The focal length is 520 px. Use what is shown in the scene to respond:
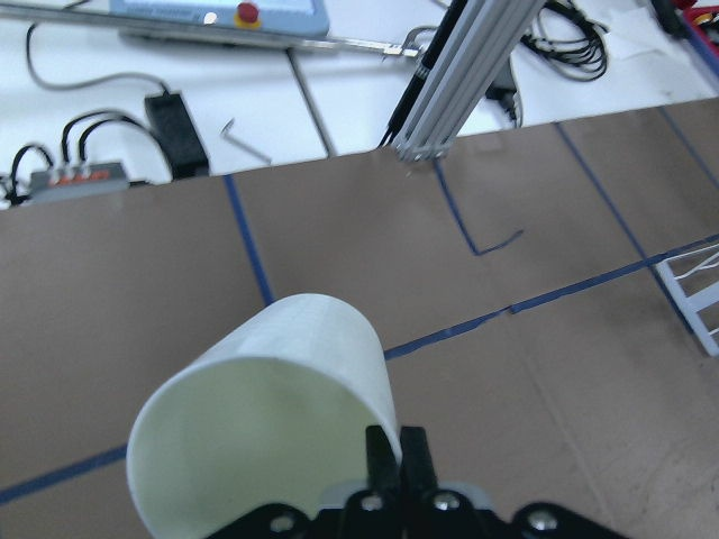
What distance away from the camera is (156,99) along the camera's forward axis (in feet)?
2.076

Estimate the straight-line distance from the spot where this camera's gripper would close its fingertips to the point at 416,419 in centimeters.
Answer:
34.0

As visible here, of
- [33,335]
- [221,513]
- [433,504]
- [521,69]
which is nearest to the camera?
[433,504]

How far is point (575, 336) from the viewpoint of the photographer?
23.21 inches

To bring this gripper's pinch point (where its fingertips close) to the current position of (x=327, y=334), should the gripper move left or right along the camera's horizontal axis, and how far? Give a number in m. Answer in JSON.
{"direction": "left", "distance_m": 0.024}

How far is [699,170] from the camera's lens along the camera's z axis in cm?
81.2

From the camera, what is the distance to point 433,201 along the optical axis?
619mm

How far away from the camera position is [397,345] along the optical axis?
518 millimetres

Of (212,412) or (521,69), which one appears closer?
(212,412)

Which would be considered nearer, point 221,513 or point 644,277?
point 221,513

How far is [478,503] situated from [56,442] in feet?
1.280

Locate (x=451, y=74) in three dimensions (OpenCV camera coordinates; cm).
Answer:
(8.7, -19.3, 50.9)

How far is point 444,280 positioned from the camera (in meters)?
0.572

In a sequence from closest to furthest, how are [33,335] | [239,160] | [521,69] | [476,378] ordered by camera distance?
1. [33,335]
2. [476,378]
3. [239,160]
4. [521,69]

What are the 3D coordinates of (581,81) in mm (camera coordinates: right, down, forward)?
(405, -352, 962)

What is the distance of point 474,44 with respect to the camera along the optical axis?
18.99 inches

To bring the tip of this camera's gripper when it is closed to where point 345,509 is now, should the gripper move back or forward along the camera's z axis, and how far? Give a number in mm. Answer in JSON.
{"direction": "back", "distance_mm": 49}

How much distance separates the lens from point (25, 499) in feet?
1.226

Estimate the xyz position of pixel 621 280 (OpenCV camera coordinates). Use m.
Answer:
(0.325, 0.011, 0.652)

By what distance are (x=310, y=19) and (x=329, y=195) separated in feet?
1.136

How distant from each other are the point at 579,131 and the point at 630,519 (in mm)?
520

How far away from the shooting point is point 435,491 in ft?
0.387

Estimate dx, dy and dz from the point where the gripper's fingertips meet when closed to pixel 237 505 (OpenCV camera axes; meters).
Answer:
(-0.055, 0.023, 0.018)

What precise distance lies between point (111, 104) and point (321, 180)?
0.284m

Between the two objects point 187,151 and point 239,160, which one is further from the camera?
point 239,160

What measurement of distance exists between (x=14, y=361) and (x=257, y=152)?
0.372m
